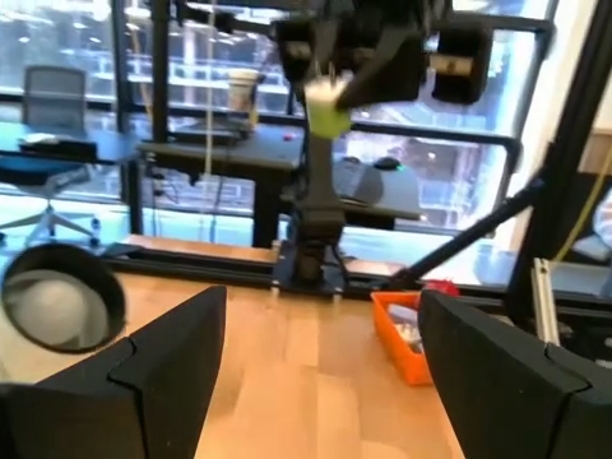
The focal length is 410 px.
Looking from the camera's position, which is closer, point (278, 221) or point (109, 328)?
point (109, 328)

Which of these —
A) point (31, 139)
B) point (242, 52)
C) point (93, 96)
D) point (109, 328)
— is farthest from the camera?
point (93, 96)

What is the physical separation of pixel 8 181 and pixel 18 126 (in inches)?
13.18

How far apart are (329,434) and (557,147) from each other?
1.727 feet

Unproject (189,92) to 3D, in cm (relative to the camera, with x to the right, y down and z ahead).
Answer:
(-87.6, -102.3, 304.1)

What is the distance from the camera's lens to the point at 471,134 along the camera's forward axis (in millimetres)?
3367

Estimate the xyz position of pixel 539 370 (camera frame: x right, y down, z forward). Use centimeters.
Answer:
(3.6, 2.2, 6.6)

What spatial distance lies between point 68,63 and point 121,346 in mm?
3691

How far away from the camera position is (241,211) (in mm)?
3133

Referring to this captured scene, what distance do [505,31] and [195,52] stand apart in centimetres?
228.4

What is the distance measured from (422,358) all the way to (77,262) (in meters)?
0.400

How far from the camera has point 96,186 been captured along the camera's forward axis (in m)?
3.310

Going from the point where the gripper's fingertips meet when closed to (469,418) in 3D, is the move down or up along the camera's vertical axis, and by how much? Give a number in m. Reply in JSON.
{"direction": "down", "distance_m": 0.018}

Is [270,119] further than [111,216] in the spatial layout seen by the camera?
No

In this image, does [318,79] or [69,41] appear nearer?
[318,79]

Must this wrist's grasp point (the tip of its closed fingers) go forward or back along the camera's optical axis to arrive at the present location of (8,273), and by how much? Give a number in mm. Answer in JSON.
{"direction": "forward", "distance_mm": 218}

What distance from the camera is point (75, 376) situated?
0.058 meters

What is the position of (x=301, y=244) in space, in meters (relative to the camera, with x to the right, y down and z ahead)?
(-0.009, 0.025, 0.714)

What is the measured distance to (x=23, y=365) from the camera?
325mm

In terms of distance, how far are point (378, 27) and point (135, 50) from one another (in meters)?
3.242

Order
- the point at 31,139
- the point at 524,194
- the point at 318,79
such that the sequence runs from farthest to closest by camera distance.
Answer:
1. the point at 31,139
2. the point at 524,194
3. the point at 318,79

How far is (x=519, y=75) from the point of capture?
3.238 meters

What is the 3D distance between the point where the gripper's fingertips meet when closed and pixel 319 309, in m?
0.585

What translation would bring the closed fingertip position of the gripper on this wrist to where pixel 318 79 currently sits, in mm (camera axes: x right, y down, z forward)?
(5, -137, 214)

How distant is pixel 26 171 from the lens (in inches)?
90.79

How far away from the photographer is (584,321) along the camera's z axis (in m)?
0.727

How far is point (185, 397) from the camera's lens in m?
0.075
